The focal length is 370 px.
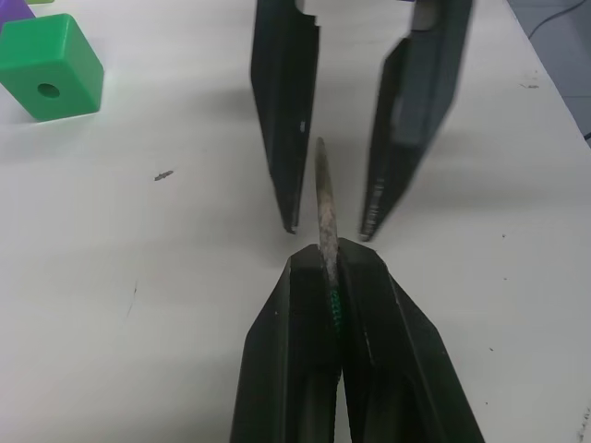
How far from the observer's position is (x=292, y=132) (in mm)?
94

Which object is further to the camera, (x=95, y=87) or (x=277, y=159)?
(x=95, y=87)

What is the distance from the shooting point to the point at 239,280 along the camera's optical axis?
0.117 m

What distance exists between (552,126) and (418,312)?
122 mm

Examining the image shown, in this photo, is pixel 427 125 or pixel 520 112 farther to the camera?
pixel 520 112

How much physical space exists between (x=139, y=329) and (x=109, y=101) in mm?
110

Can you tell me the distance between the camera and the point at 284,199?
0.328ft

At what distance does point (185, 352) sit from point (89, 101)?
0.118 m

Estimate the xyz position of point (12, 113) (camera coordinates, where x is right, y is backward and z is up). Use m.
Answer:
(-0.131, -0.165, 0.049)

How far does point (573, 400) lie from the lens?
0.096 m

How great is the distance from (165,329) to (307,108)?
78mm

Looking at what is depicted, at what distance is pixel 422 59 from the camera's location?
0.083 meters

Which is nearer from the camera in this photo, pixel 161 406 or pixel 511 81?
pixel 161 406

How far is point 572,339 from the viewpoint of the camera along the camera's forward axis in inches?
4.08

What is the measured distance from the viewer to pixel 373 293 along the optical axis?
0.070m

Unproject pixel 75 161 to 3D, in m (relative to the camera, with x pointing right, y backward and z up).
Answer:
(-0.091, -0.148, 0.024)

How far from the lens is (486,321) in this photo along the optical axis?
4.23 inches
